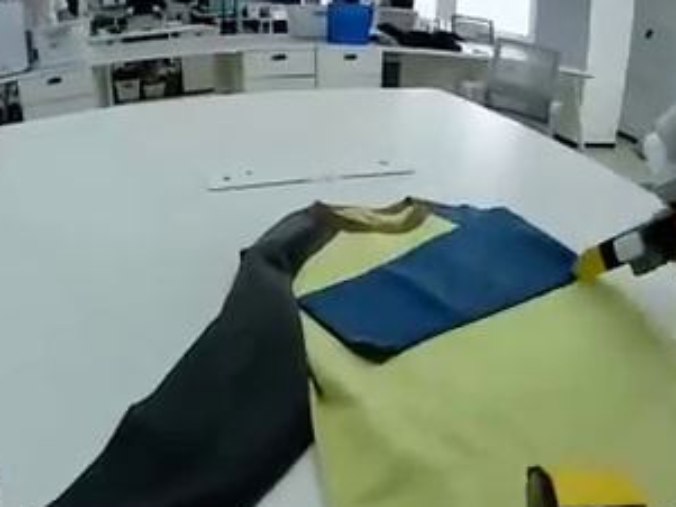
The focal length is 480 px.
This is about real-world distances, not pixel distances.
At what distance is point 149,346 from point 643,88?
5529mm

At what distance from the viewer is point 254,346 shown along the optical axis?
321mm

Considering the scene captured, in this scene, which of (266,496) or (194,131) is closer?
(266,496)

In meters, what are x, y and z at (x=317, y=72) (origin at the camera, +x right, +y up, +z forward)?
(-0.083, 0.956, 2.397)

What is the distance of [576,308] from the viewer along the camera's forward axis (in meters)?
0.401

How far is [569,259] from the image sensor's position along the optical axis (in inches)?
18.56

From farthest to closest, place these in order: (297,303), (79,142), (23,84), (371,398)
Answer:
1. (23,84)
2. (79,142)
3. (297,303)
4. (371,398)

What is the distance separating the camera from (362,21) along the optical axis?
8.164 ft

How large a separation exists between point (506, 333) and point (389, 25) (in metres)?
2.798

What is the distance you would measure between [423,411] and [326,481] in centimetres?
8.0

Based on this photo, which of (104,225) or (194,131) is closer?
(104,225)

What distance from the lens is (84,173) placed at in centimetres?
62.3

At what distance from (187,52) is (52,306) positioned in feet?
7.095

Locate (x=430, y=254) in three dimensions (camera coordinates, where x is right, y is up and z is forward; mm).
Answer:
(89, -1, 455)

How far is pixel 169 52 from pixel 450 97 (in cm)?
164.8

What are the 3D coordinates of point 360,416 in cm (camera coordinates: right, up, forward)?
(1.6, -9.9, 28.2)

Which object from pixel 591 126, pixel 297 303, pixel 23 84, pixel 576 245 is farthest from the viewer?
pixel 591 126

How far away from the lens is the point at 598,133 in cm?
407.3

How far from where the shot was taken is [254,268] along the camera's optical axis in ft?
1.307

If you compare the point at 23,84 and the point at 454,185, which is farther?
the point at 23,84

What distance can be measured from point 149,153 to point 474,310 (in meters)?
0.557

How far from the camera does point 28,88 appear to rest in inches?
68.05

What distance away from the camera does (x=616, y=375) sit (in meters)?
0.325
